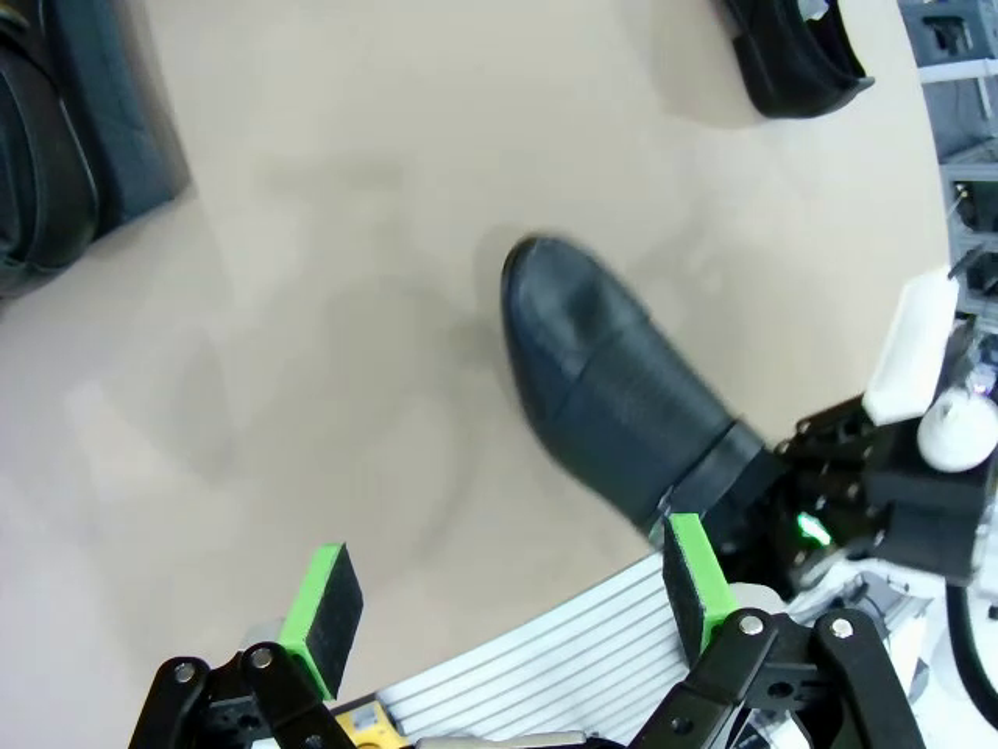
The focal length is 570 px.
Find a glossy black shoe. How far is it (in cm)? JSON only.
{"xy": [629, 420], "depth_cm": 28.9}
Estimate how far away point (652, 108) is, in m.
0.366
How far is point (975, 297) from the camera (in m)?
1.705
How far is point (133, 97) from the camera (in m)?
0.206
